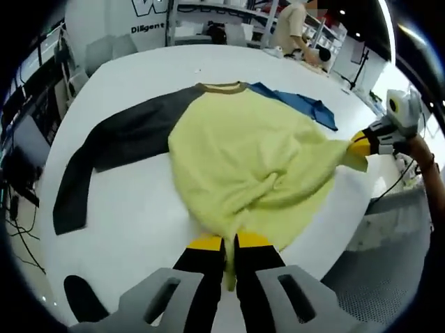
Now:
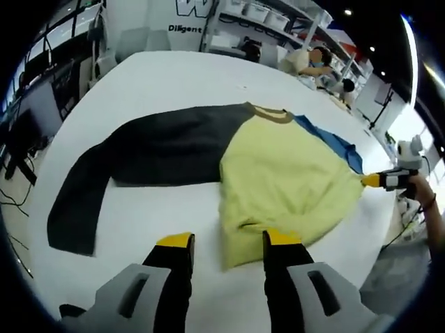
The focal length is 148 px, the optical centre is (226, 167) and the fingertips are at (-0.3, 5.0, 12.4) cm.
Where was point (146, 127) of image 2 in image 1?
[112, 125]
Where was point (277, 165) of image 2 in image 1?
[229, 134]
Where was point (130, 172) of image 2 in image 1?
[106, 159]
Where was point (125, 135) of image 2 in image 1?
[97, 134]
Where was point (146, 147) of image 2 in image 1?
[114, 139]
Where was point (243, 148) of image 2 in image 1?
[192, 124]
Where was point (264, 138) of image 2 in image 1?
[212, 109]
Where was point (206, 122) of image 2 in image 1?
[160, 109]
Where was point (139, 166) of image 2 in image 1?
[111, 153]
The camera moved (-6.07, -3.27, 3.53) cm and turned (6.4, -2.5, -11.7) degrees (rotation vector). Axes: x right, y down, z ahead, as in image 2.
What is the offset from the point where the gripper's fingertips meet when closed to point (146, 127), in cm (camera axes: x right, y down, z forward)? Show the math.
Match in image 1: (112, 125)
Lens distortion: too large to triangulate
Depth ≈ 15.6 cm
Right of the camera ≈ -9.7 cm
Down from the camera ≈ -4.8 cm
From the fingertips = (right, down, depth) - fingertips = (-9.7, -4.8, 15.6) - (-0.3, 5.0, 12.4) = (-9.4, -9.8, 3.2) cm
Would closing now pinch that exact spot? no
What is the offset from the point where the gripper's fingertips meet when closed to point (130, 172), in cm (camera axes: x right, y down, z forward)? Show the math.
Match in image 1: (106, 159)
Lens distortion: too large to triangulate
Depth ≈ 14.7 cm
Right of the camera ≈ -11.2 cm
Down from the camera ≈ 0.6 cm
From the fingertips = (right, down, depth) - fingertips = (-11.2, 0.6, 14.7) - (-0.3, 5.0, 12.4) = (-10.9, -4.4, 2.3) cm
Would closing now pinch that exact spot? no
